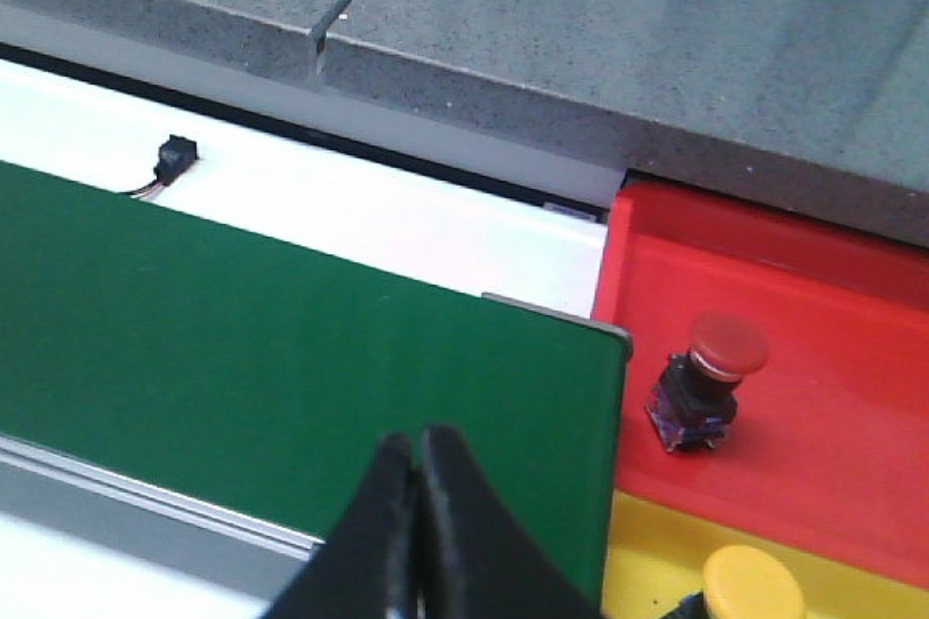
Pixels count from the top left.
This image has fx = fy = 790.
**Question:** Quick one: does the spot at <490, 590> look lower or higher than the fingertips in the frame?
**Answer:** lower

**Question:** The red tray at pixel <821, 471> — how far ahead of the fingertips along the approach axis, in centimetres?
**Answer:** 27.1 cm

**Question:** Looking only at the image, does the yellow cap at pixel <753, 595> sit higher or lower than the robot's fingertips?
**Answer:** lower

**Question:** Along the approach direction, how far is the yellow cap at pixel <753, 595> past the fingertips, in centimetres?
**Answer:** 14.0 cm

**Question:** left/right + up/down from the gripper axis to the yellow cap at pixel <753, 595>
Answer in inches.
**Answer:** right: 4.9 in, then down: 5.7 in

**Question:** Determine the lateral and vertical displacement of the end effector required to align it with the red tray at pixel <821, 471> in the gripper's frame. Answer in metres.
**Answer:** right: 0.217 m, then down: 0.178 m

